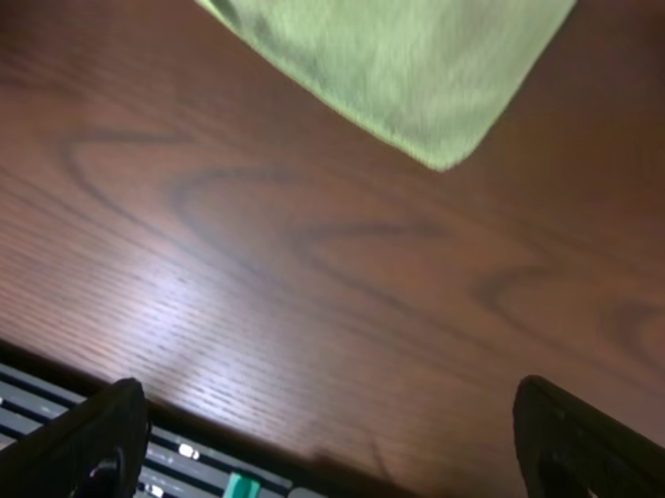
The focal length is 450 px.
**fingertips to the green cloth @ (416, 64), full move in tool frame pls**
right by 6.2 centimeters, up by 5.8 centimeters, forward by 26.3 centimeters

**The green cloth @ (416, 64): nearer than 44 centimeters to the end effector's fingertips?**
yes

